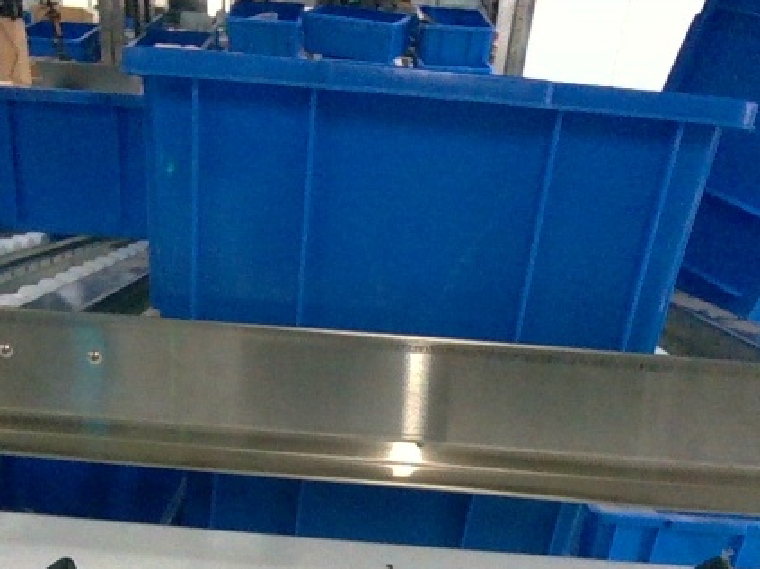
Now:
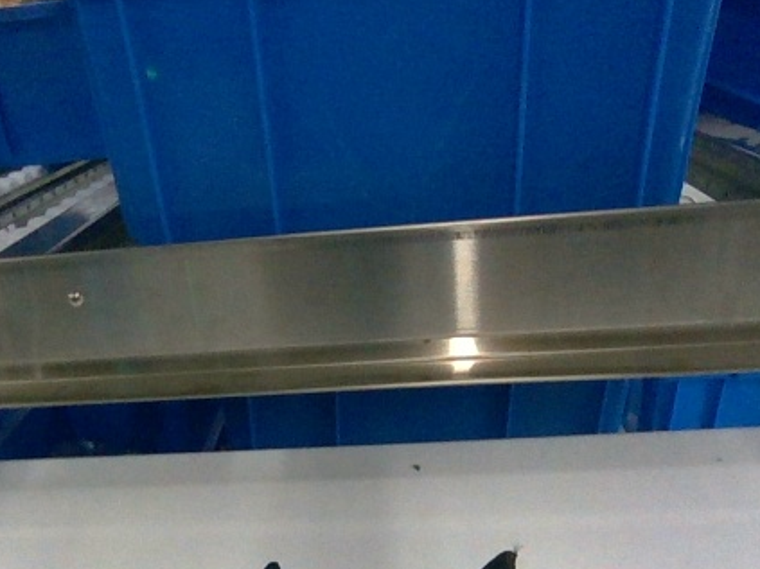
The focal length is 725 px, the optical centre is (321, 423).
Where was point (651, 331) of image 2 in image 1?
[622, 463]
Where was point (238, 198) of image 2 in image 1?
[265, 289]
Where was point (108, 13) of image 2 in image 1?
[181, 111]
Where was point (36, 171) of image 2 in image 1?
[39, 238]
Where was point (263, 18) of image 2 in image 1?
[318, 139]
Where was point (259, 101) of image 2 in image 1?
[302, 208]
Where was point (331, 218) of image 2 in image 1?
[347, 320]
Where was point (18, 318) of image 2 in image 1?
[32, 368]
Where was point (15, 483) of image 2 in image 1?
out of view
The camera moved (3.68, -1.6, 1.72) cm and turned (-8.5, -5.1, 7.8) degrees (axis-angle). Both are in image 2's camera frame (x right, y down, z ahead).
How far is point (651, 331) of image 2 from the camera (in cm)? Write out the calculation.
In image 1: (622, 463)
Lens distortion: small
Without the rotation = (622, 463) rotated by (8.5, 5.1, -7.8) degrees = (699, 307)
Parallax in x = 699 - 651 = 48 px
Pixels from centre = 699 - 321 = 378 px
Depth = (focal length · move right - pixels from centre · move ahead) / parallax = (725 · 3.68 - 378 · 1.72) / 48 = (2668 - 650.16) / 48 = 2017.84 / 48 = 42.0 cm
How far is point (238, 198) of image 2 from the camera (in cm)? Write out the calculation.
In image 1: (265, 289)
Lens distortion: small
Without the rotation = (265, 289) rotated by (8.5, 5.1, -7.8) degrees = (303, 180)
Parallax in x = 303 - 238 = 65 px
Pixels from centre = 303 - 321 = -18 px
Depth = (focal length · move right - pixels from centre · move ahead) / parallax = (725 · 3.68 - (-18) · 1.72) / 65 = (2668 - (-30.96)) / 65 = 2698.96 / 65 = 41.5 cm
